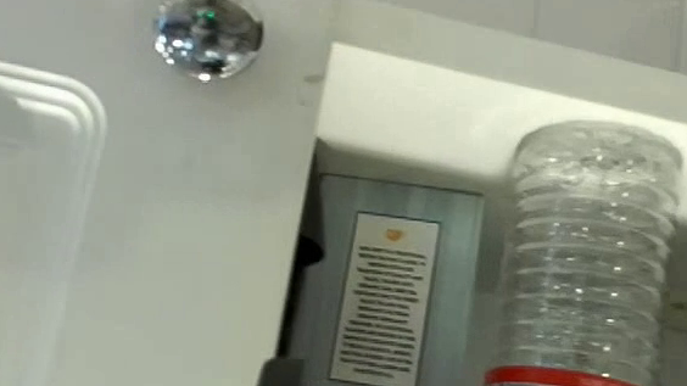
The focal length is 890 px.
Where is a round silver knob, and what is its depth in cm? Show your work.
Pixel: (207, 20)
Opposite edges: (161, 6), (256, 54)
Apparent span = sqrt((256 - 161)**2 + (54 - 6)**2) = 106 px
True span ~ 3.0 cm
Distance = focal length * true span / apparent span = 890 * 3.0 / 106 = 25.2 cm
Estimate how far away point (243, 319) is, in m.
0.25
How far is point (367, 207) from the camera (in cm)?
40.5
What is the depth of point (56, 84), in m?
0.26
